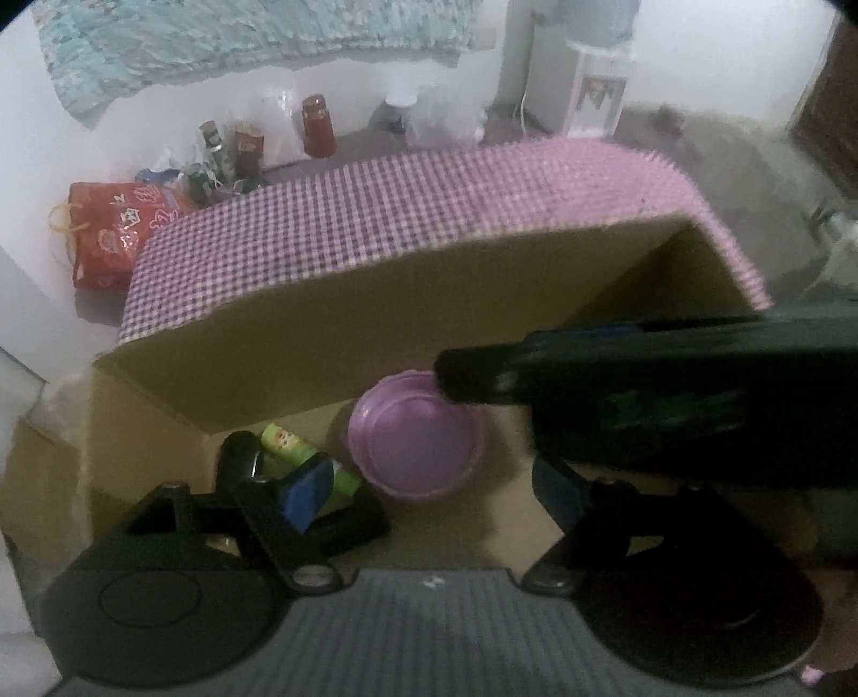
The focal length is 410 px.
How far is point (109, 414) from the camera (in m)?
0.14
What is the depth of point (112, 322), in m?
0.80
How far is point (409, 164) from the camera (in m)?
0.35
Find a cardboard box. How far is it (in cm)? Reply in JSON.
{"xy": [287, 354], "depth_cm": 19.5}
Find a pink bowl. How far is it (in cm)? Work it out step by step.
Position in the image: (415, 444)
Opposite edges: (362, 397), (468, 479)
Size in pixels = sqrt((468 - 362)^2 + (479 - 397)^2) = 134 px
Real size: about 7.4 cm
Depth = focal length * real size / size in pixels = 410 * 7.4 / 134 = 22.6 cm
